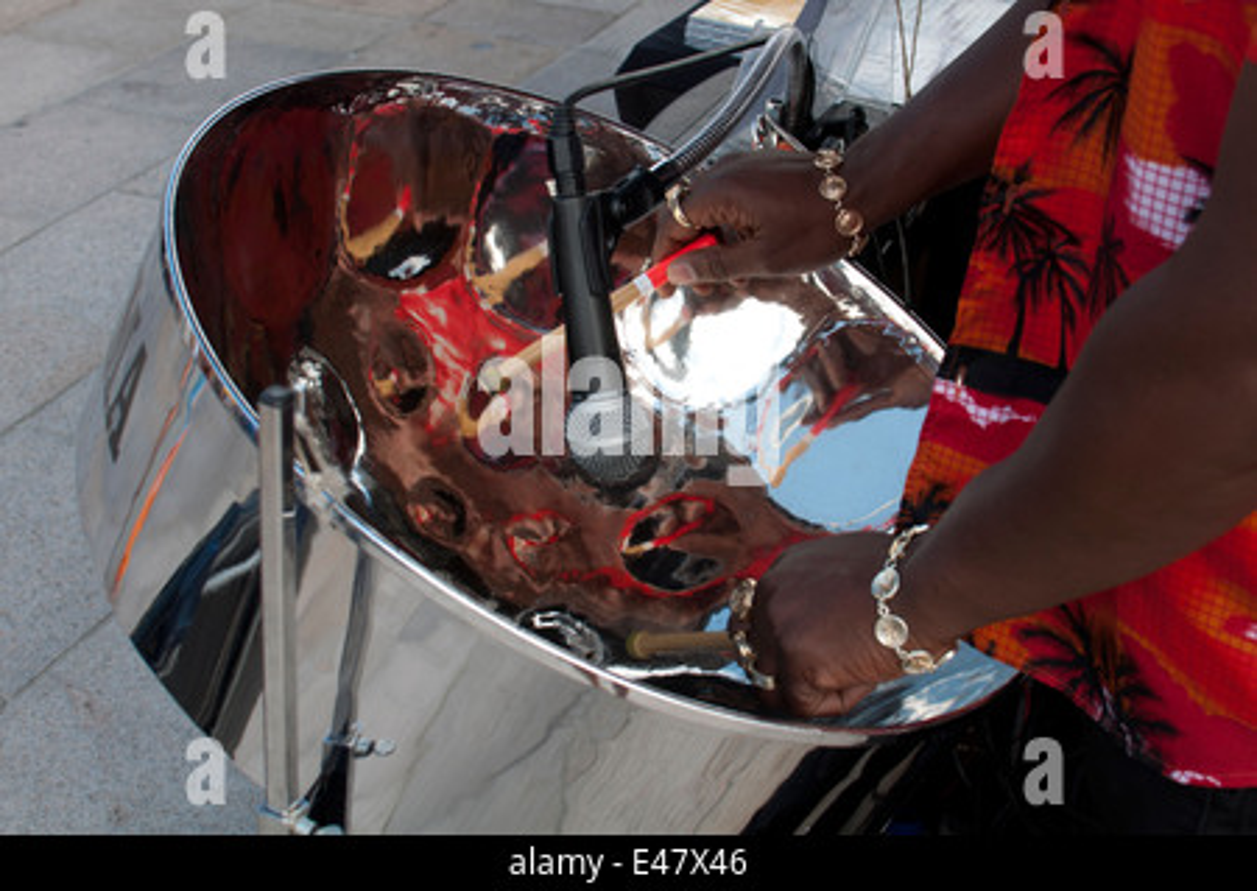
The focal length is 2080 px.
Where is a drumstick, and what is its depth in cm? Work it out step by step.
Location: (618, 305)
Edge pixels: (481, 386), (713, 238)
Size in pixels = √((713 − 481)² + (386 − 238)²) = 275 px
Real size ≈ 17.2 cm
Depth = focal length × real size / size in pixels = 2080 × 17.2 / 275 = 130.1 cm
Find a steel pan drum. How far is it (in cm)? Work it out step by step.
Location: (451, 509)
Edge pixels: (149, 266), (920, 727)
Size in pixels = √((920 − 149)² + (727 − 266)²) = 898 px
Real size ≈ 54.4 cm
Depth = focal length × real size / size in pixels = 2080 × 54.4 / 898 = 126.0 cm
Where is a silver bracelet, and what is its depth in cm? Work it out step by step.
Location: (895, 624)
Edge pixels: (892, 543), (909, 671)
Size in pixels = √((909 − 892)² + (671 − 543)²) = 129 px
Real size ≈ 5.7 cm
Depth = focal length × real size / size in pixels = 2080 × 5.7 / 129 = 91.9 cm
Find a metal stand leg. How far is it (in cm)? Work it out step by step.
Location: (280, 610)
Edge pixels: (275, 386), (280, 833)
Size in pixels = √((280 − 275)² + (833 − 386)²) = 447 px
Real size ≈ 20.0 cm
Depth = focal length × real size / size in pixels = 2080 × 20.0 / 447 = 93.1 cm
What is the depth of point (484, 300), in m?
1.383
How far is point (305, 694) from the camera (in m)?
0.980
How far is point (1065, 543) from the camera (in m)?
0.834
